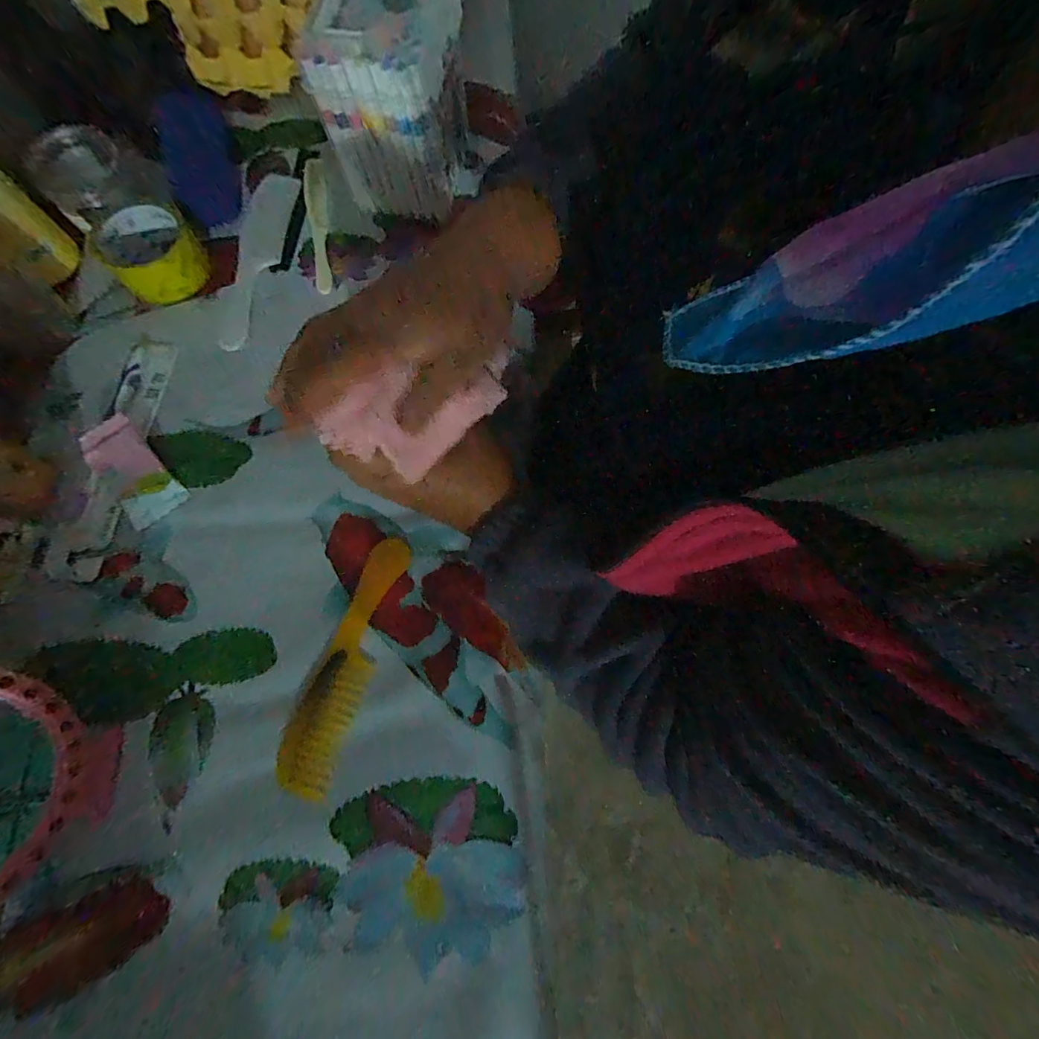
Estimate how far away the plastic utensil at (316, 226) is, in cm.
50.4
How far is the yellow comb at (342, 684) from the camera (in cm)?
37.1
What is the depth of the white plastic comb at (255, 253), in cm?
48.5
